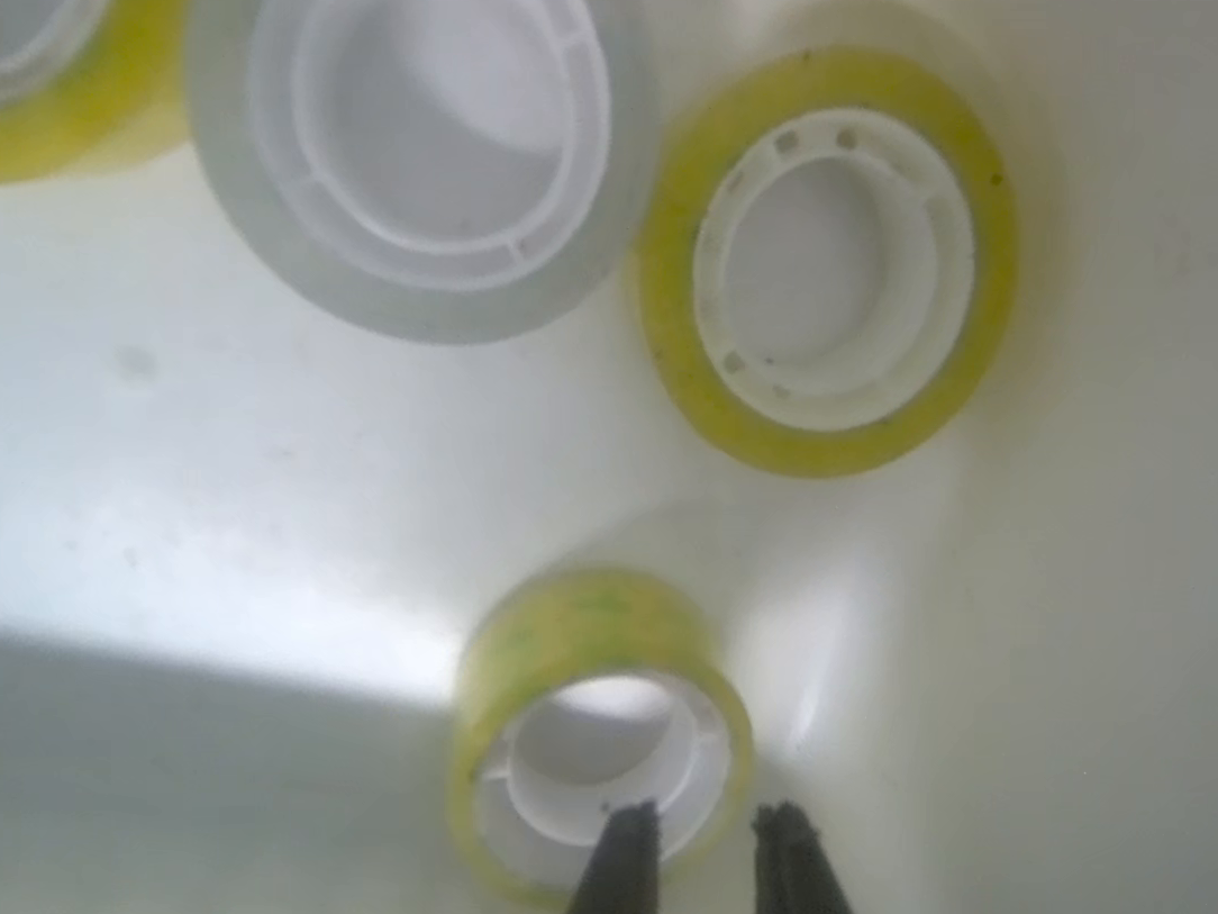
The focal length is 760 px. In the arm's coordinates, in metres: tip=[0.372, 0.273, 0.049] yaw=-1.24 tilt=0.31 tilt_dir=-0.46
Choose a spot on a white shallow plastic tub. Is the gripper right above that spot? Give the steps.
White shallow plastic tub: at (89, 539)
Spot straight below the gripper: (685, 752)
Gap right in the picture ≈ -0.077 m
Gap up in the picture ≈ 0.033 m
Picture right, in the arm's axes = (cos(yaw), sin(yaw)) = (cos(-1.24), sin(-1.24)) = (0.325, -0.946)
Picture up, in the arm's axes = (-sin(yaw), cos(yaw)) = (0.946, 0.325)
Move = gap right × picture right + gap up × picture up = -0.077 × (0.325, -0.946) + 0.033 × (0.946, 0.325) = (0.006, 0.084) m
Target = tip + move = (0.372, 0.273) + (0.006, 0.084) = (0.378, 0.357) m
Distance to move = √(0.006² + 0.084²) = 0.084 m
Lined up (within 0.02 m)? 0.084 ≥ 0.02, so no
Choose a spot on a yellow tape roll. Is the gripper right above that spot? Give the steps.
Yellow tape roll: at (816, 102)
Spot straight below the gripper: (685, 752)
Gap right in the picture ≈ 0.014 m
Gap up in the picture ≈ 0.083 m
Picture right, in the arm's axes = (cos(yaw), sin(yaw)) = (cos(-1.24), sin(-1.24)) = (0.325, -0.946)
Picture up, in the arm's axes = (-sin(yaw), cos(yaw)) = (0.946, 0.325)
Move = gap right × picture right + gap up × picture up = 0.014 × (0.325, -0.946) + 0.083 × (0.946, 0.325) = (0.083, 0.014) m
Target = tip + move = (0.372, 0.273) + (0.083, 0.014) = (0.455, 0.287) m
Distance to move = √(0.083² + 0.014²) = 0.084 m
Lined up (within 0.02 m)? 0.084 ≥ 0.02, so no
